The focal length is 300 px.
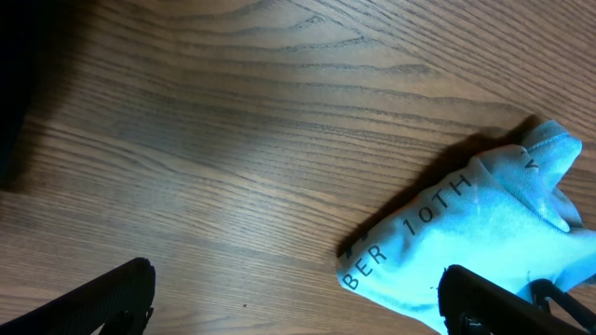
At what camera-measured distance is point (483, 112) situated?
23.1 cm

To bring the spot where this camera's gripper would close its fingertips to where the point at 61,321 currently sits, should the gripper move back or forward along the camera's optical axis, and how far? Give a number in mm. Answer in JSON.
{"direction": "back", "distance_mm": 36}

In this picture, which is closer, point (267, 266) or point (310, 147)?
point (310, 147)

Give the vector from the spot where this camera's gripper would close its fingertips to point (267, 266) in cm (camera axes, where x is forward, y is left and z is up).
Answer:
(18.4, 2.8, -5.7)

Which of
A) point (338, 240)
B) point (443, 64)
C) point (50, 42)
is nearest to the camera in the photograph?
point (50, 42)

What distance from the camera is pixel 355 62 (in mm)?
202

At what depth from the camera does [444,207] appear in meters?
0.232

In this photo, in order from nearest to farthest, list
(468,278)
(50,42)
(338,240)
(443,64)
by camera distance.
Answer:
(468,278) < (50,42) < (443,64) < (338,240)

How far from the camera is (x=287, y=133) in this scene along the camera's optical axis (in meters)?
0.220

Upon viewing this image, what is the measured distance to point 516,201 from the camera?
227mm

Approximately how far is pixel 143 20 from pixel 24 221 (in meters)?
0.182

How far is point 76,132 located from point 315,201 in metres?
0.178

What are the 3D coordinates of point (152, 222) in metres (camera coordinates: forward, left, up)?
(0.243, 0.118, -0.044)

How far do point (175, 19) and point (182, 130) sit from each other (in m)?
0.071

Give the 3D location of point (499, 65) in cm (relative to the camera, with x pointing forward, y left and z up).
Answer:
(21.5, -14.4, 7.4)

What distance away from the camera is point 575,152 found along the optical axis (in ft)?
0.744

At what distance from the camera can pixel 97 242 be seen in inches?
9.66

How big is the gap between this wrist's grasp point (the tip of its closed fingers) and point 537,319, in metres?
0.060

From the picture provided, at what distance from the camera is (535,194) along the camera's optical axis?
0.737 ft

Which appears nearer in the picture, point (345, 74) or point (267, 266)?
point (345, 74)

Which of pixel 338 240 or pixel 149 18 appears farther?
pixel 338 240

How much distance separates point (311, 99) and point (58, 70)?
0.159 metres

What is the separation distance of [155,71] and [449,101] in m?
0.206

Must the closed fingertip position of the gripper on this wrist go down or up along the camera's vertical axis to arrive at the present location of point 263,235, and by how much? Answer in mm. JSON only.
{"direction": "down", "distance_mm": 25}

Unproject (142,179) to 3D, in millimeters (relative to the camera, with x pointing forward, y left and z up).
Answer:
(224, 116, -8)

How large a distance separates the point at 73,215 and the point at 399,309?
0.934 ft

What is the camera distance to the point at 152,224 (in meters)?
0.244
